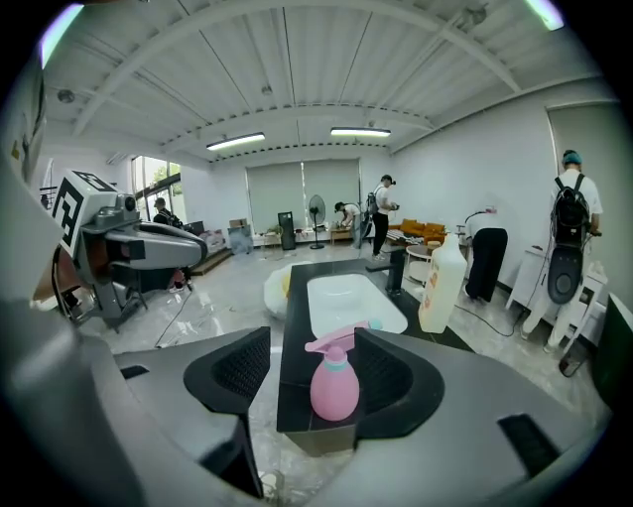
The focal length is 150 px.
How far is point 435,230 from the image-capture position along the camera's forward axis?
2496 mm

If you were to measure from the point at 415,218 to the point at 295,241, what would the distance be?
128.01 inches

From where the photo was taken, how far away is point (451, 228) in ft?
7.611

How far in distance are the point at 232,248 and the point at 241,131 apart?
3012 mm

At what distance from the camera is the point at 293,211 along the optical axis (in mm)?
4375

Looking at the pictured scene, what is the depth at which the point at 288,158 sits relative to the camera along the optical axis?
379.5 cm

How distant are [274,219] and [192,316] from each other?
11.338ft

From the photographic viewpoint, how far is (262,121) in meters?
1.941

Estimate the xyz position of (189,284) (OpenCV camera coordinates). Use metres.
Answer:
(-2.278, 0.553, 2.179)

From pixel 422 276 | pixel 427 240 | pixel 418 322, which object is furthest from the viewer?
pixel 427 240

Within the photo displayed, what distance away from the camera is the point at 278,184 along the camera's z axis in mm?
4074

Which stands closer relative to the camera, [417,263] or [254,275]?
[417,263]

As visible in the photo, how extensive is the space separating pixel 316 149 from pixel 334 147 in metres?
0.549

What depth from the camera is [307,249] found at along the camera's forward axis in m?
3.969

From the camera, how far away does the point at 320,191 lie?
426.0cm

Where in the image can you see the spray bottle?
(334, 387)

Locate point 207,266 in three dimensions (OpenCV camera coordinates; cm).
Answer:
(-245.8, 29.5, 295.8)

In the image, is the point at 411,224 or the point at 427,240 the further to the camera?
the point at 411,224
